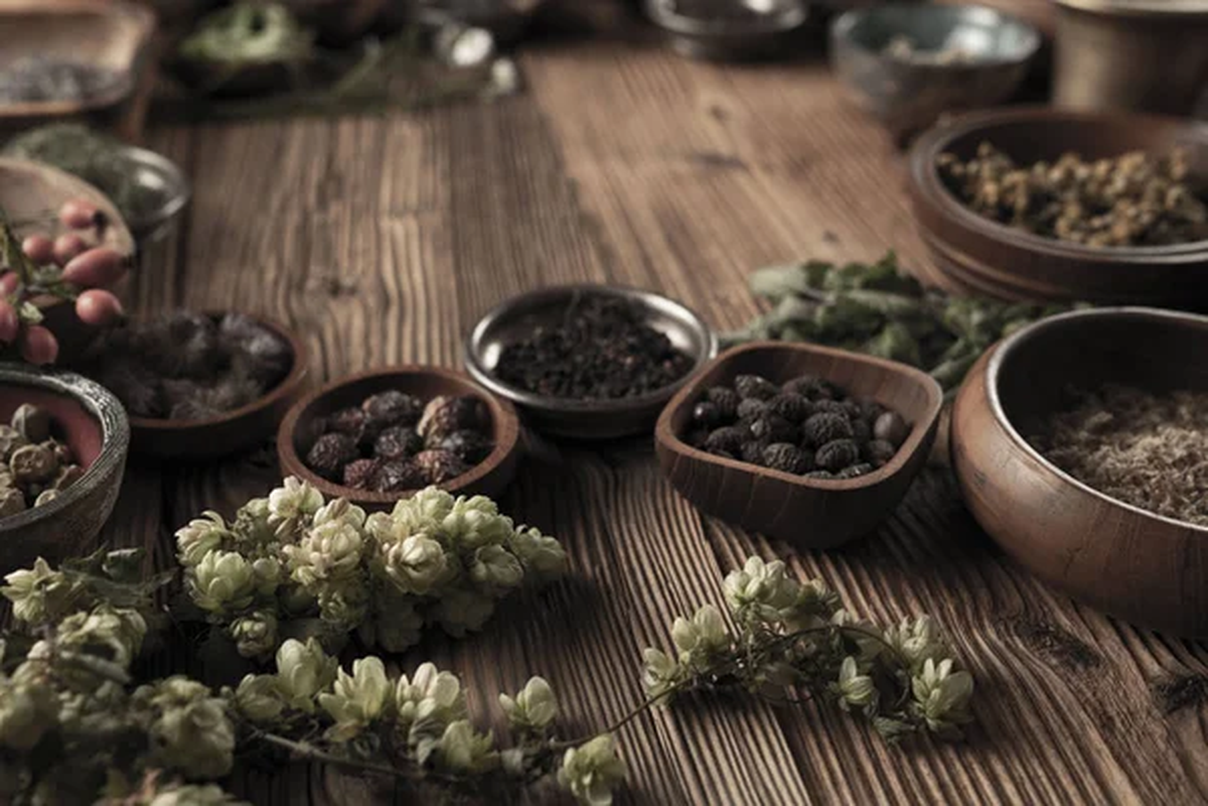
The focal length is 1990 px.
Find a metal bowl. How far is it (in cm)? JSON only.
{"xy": [570, 410], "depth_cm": 75.9}
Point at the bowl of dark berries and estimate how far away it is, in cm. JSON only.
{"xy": [800, 440], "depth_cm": 73.0}
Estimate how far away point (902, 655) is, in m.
0.656
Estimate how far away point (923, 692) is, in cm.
64.6
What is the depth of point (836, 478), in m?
0.700
